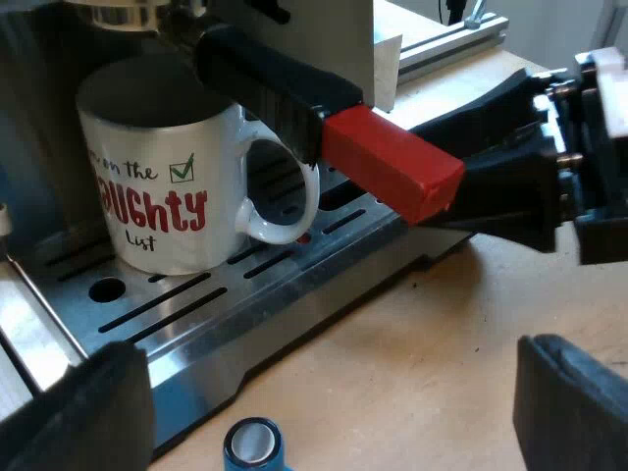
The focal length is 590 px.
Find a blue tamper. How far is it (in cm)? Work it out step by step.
Location: (253, 446)
Opposite edges: (223, 444), (284, 444)
Span in pixels = 284 - 223 = 61 px
Physical span: about 2.5 cm
Depth = focal length * physical span / span in pixels = 590 * 2.5 / 61 = 24.2 cm
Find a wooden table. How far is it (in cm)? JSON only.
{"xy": [442, 334], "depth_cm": 38.6}
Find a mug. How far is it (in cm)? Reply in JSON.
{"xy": [163, 185], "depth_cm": 29.4}
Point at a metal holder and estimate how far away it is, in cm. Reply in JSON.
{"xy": [264, 79], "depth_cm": 21.2}
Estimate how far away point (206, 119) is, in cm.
29.8
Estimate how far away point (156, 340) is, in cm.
30.1
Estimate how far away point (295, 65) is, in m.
0.217
